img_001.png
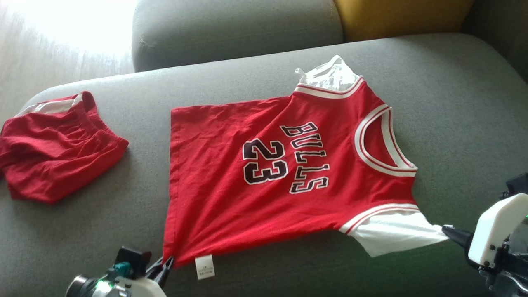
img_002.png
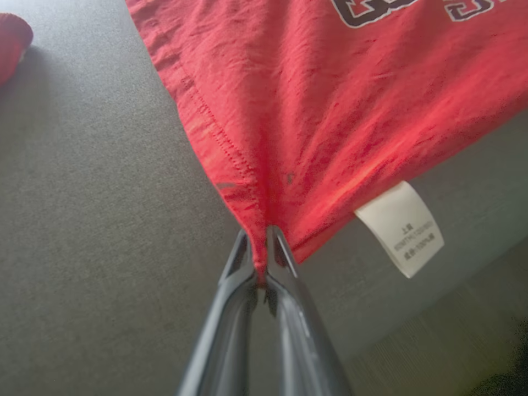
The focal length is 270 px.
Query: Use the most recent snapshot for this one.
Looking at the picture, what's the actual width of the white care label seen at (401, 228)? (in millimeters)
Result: Probably around 31 mm.
